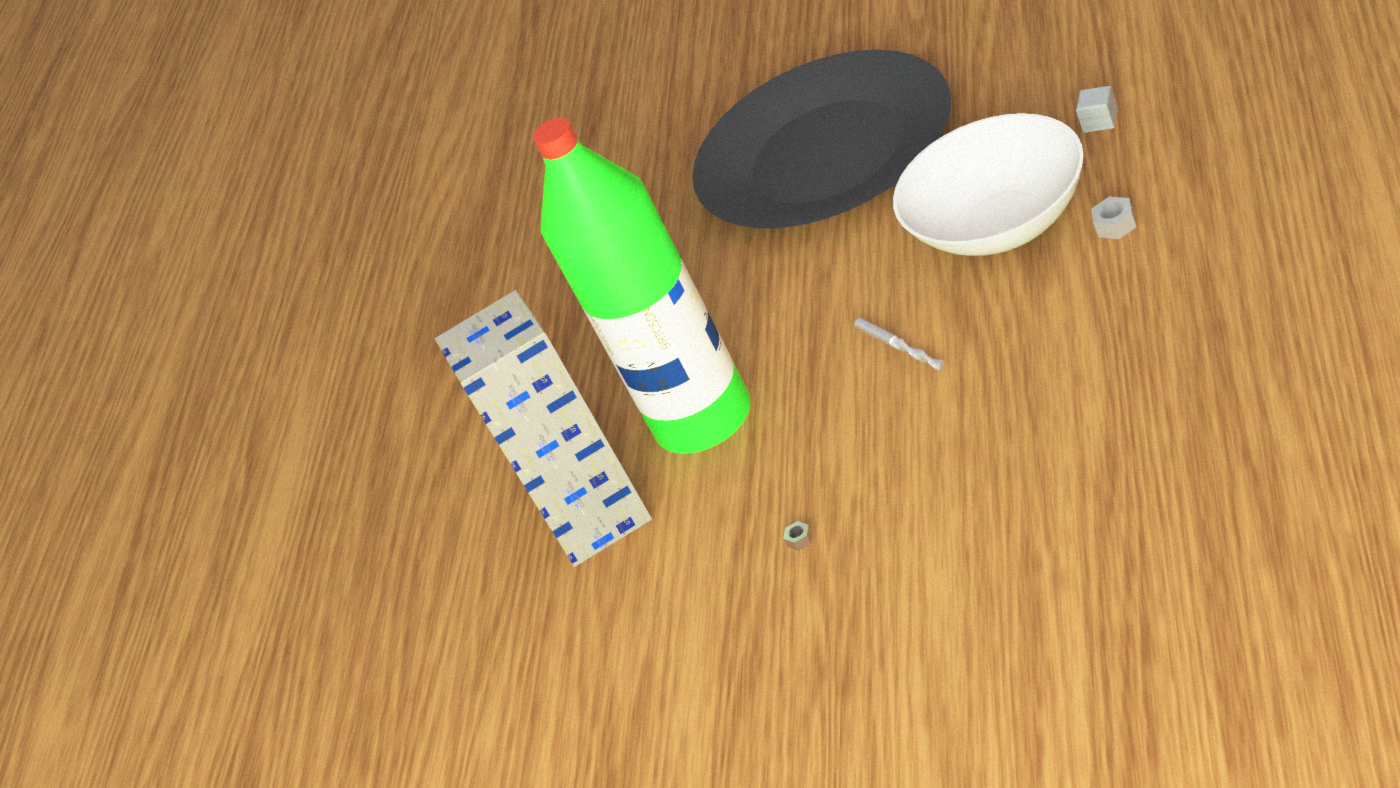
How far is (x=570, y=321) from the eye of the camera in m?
2.045

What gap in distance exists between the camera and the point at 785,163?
2.089 m

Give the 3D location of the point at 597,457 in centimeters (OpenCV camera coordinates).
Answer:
(-8.0, 5.0, 175.6)

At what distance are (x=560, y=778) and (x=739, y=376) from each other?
38.9cm

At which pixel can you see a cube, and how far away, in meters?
(1096, 109), 1.936 meters

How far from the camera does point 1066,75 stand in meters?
2.029

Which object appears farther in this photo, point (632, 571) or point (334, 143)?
point (334, 143)

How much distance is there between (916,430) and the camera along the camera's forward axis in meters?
1.768

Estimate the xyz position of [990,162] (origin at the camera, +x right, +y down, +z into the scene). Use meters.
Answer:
(0.253, -0.201, 1.948)

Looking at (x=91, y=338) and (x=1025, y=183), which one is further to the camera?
(x=91, y=338)

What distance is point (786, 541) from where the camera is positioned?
5.647ft

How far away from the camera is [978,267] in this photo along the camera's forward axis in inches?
74.10

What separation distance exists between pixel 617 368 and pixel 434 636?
262 millimetres

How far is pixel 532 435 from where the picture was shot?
1721 millimetres

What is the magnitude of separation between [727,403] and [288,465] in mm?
458

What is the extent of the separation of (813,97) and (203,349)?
66.0 centimetres

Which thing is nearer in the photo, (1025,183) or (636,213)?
(636,213)

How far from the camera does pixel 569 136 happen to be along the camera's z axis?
5.520ft
